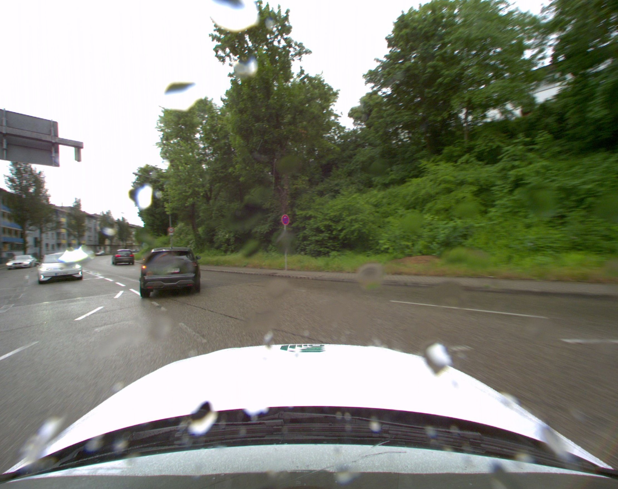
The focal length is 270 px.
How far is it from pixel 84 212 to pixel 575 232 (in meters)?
86.1

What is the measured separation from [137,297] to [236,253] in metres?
17.8

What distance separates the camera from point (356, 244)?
61.9 ft

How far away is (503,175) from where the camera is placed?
16150mm

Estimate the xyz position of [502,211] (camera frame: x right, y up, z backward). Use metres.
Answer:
(9.58, 1.63, -13.77)

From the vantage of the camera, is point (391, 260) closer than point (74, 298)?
No

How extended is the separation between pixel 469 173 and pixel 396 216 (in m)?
4.89

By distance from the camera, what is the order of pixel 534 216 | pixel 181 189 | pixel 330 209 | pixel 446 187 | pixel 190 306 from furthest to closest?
pixel 181 189
pixel 330 209
pixel 446 187
pixel 534 216
pixel 190 306

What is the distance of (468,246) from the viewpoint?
1273 centimetres

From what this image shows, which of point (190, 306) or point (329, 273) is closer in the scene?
point (190, 306)

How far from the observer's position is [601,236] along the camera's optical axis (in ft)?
33.8

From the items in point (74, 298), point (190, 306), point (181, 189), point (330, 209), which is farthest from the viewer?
point (181, 189)

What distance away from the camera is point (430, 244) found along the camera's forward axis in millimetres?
15094

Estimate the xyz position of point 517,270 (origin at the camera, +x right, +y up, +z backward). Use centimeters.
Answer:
(734, -91, -988)

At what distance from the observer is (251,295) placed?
8284 mm

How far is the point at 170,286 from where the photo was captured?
25.8 feet

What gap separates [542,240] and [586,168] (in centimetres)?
678

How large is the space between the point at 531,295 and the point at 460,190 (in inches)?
396

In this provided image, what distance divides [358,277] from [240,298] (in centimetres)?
576

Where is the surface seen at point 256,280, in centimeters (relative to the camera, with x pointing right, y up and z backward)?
(-247, -163, -1232)

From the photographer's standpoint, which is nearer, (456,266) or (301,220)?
(456,266)

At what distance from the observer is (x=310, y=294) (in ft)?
27.4

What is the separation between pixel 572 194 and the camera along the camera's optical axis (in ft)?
40.0
